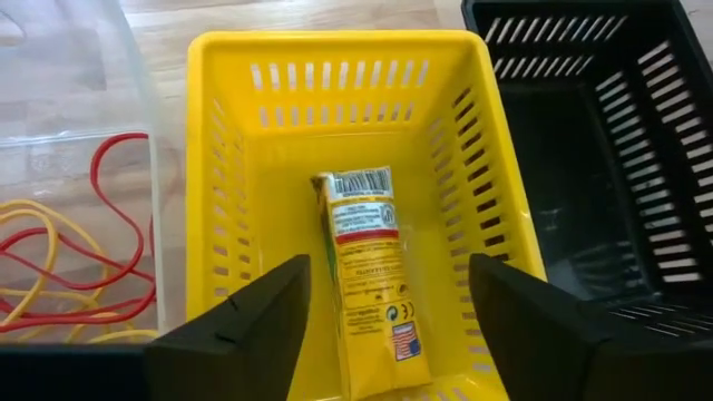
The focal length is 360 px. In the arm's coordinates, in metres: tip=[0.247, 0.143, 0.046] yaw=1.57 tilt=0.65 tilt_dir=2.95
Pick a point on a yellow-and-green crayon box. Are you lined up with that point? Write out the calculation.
Yellow-and-green crayon box: at (365, 279)
Spot straight below the gripper: (370, 278)
Error right in the picture: about -0.002 m
Error up in the picture: about 0.000 m
Picture right, in the arm's axes = (cos(yaw), sin(yaw)) = (cos(1.57), sin(1.57)) = (0.001, 1.000)
Picture up, in the arm's axes = (-sin(yaw), cos(yaw)) = (-1.000, 0.001)
Move = error right * picture right + error up * picture up = -0.002 * (0.001, 1.000) + 0.000 * (-1.000, 0.001) = (0.000, -0.002) m
Goal = tip + move = (0.247, 0.143) + (0.000, -0.002) = (0.247, 0.141) m
Length of the move = sqrt(0.000^2 + (-0.002)^2) = 0.002 m
Lined up (within 0.02 m)? 0.002 < 0.02, so yes
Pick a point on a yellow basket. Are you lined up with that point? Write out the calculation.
Yellow basket: at (334, 45)
Spot straight below the gripper: (370, 278)
Error right in the picture: about -0.019 m
Error up in the picture: about 0.082 m
Picture right, in the arm's axes = (cos(yaw), sin(yaw)) = (cos(1.57), sin(1.57)) = (0.001, 1.000)
Picture up, in the arm's axes = (-sin(yaw), cos(yaw)) = (-1.000, 0.001)
Move = error right * picture right + error up * picture up = -0.019 * (0.001, 1.000) + 0.082 * (-1.000, 0.001) = (-0.082, -0.019) m
Goal = tip + move = (0.247, 0.143) + (-0.082, -0.019) = (0.165, 0.124) m
Length of the move = sqrt((-0.082)^2 + (-0.019)^2) = 0.084 m
Lined up (within 0.02 m)? 0.084 >= 0.02, so no
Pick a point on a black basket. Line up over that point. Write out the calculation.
Black basket: at (603, 145)
Spot straight below the gripper: (370, 278)
Error right in the picture: about 0.136 m
Error up in the picture: about 0.076 m
Picture right, in the arm's axes = (cos(yaw), sin(yaw)) = (cos(1.57), sin(1.57)) = (0.001, 1.000)
Picture up, in the arm's axes = (-sin(yaw), cos(yaw)) = (-1.000, 0.001)
Move = error right * picture right + error up * picture up = 0.136 * (0.001, 1.000) + 0.076 * (-1.000, 0.001) = (-0.076, 0.136) m
Goal = tip + move = (0.247, 0.143) + (-0.076, 0.136) = (0.171, 0.279) m
Length of the move = sqrt((-0.076)^2 + 0.136^2) = 0.156 m
Lined up before the move (within 0.02 m)? 0.156 >= 0.02, so no
